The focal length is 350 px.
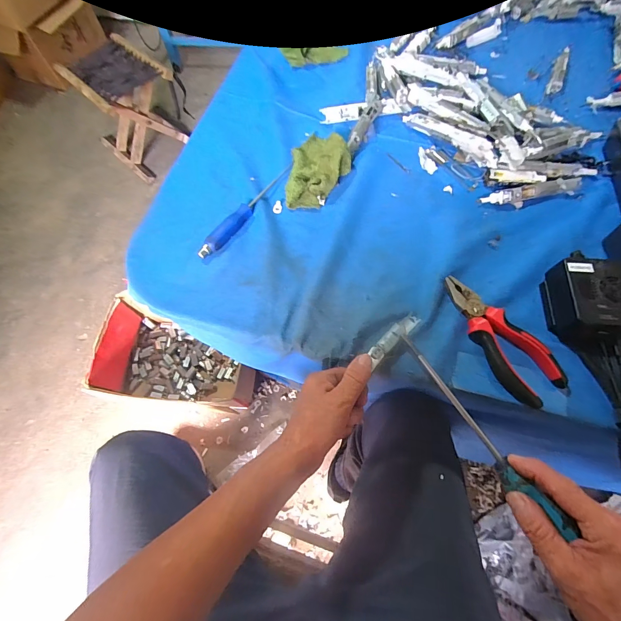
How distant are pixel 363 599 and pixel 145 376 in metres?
0.834

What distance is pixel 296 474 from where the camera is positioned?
306mm

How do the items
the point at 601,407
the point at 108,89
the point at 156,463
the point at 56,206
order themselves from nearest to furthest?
1. the point at 601,407
2. the point at 156,463
3. the point at 108,89
4. the point at 56,206

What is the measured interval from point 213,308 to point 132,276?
4.22 inches

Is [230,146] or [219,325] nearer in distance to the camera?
[219,325]

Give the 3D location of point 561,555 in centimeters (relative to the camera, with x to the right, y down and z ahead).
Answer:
(19.0, 18.6, 26.2)

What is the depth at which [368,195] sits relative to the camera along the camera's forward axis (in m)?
0.466

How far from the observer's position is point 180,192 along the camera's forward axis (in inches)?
19.21

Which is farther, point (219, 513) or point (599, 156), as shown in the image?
point (599, 156)

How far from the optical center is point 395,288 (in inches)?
16.36

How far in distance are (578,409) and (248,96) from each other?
2.015 ft

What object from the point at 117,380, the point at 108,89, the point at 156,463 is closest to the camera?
the point at 156,463

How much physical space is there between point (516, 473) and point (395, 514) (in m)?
0.182

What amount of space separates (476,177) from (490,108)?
0.101 meters

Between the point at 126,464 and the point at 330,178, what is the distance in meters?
0.474

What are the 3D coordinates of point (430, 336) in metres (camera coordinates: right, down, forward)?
(0.135, 0.029, 0.386)

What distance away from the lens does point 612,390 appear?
0.350 metres

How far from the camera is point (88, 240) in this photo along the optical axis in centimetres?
124.4

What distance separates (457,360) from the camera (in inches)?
14.81

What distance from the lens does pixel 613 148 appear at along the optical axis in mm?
469

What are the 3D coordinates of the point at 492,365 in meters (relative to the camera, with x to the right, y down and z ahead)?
(0.196, 0.059, 0.372)

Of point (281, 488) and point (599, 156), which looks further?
point (599, 156)

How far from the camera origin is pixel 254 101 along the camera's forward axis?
550 millimetres
